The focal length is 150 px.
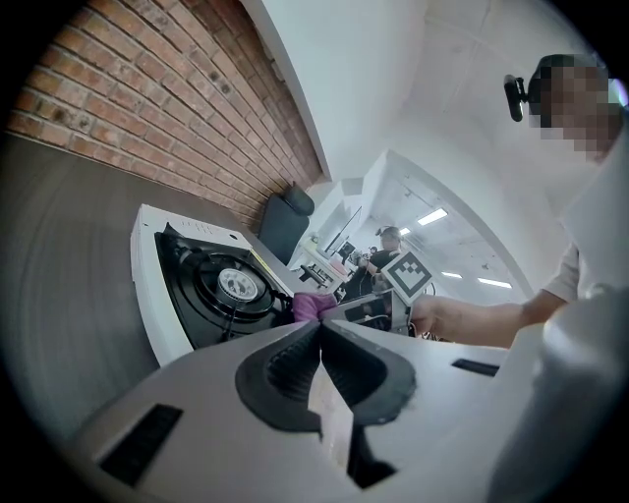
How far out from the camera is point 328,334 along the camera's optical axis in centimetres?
9.2

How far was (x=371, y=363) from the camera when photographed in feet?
0.184

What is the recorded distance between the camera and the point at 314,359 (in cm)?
9.4

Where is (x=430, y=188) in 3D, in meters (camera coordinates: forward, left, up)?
(1.377, -1.282, 0.678)

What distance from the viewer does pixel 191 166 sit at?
1.517 feet

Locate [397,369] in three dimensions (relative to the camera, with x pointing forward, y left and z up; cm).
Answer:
(4.4, -3.1, -4.7)

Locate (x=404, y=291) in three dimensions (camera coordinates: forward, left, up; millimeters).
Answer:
(188, -122, -61)

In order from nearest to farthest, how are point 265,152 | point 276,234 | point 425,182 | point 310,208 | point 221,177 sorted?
point 221,177 < point 265,152 < point 276,234 < point 310,208 < point 425,182

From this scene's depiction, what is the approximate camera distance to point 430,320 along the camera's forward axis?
0.193m

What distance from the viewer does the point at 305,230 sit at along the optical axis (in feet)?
4.411

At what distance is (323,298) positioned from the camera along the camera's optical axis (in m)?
0.247

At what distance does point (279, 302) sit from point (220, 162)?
700 millimetres

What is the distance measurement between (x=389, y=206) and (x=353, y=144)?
3.724 m

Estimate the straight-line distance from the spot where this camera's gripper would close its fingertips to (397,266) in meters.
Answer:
0.148

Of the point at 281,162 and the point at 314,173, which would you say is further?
the point at 314,173

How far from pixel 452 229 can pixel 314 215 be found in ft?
12.286

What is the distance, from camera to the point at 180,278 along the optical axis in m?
0.139

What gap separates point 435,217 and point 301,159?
3.290 m

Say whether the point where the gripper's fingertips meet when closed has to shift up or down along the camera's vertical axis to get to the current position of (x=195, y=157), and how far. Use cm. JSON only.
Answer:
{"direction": "up", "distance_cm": 42.6}

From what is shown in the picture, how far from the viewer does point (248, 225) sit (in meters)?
1.025

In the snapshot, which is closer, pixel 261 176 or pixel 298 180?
pixel 261 176

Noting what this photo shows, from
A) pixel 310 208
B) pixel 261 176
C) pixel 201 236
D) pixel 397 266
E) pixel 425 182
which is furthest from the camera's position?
pixel 425 182

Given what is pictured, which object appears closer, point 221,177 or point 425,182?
point 221,177

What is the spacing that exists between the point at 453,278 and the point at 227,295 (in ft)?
22.480

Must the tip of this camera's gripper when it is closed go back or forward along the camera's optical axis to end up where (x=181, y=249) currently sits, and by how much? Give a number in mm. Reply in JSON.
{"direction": "forward", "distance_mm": 64}

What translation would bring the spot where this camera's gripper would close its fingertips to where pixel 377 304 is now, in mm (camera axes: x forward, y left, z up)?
(92, -81, -29)

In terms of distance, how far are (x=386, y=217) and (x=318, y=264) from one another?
4.221 metres
